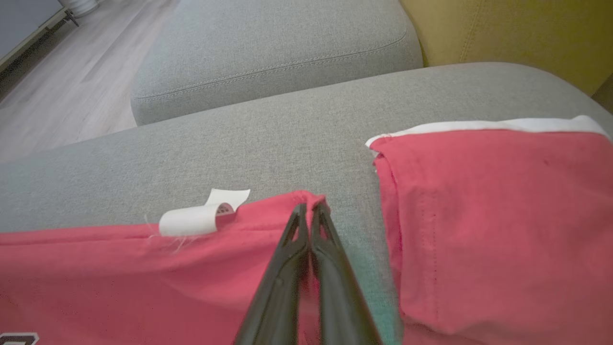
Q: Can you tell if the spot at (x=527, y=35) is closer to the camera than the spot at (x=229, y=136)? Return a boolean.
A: False
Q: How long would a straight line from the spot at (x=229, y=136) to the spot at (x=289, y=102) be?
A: They're about 7.9 centimeters apart.
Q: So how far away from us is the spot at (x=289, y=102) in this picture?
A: About 26.7 centimeters from the camera.
